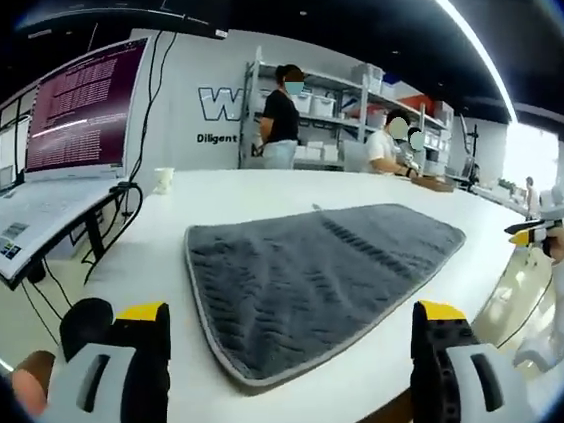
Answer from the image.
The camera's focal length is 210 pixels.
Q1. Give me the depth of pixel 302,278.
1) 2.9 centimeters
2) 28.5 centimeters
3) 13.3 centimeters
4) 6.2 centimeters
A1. 2)

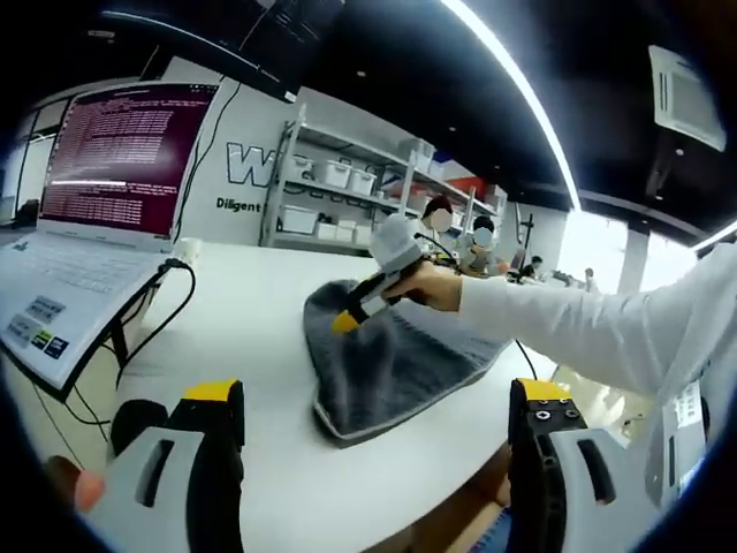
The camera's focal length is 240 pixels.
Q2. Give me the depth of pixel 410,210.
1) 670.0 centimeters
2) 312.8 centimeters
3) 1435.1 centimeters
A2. 2)

